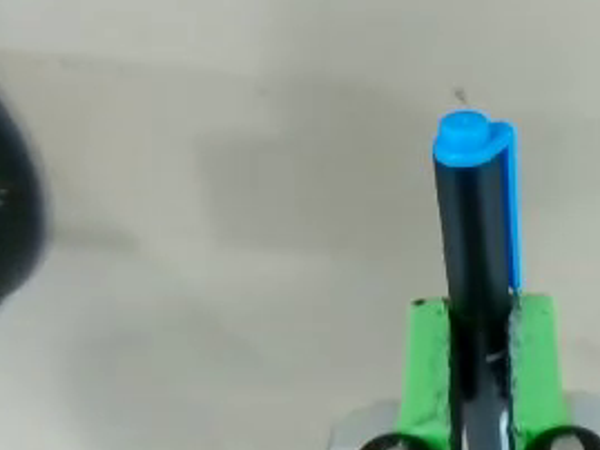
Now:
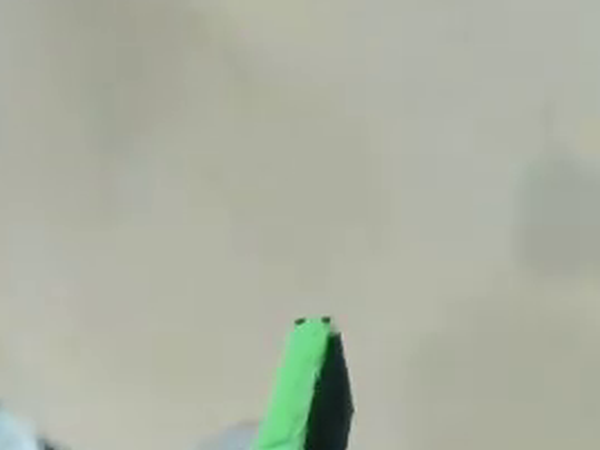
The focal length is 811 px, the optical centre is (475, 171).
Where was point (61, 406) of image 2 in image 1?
out of view
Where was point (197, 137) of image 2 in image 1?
out of view
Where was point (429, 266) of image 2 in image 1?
out of view
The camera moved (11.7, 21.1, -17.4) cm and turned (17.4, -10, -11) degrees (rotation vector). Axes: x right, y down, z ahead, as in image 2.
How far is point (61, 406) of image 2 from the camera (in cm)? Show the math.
Same point in image 1: out of view, so can't triangulate
Depth ~ 42.4 cm
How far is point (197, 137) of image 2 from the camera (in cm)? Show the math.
Same point in image 1: out of view, so can't triangulate
Depth ~ 37.2 cm
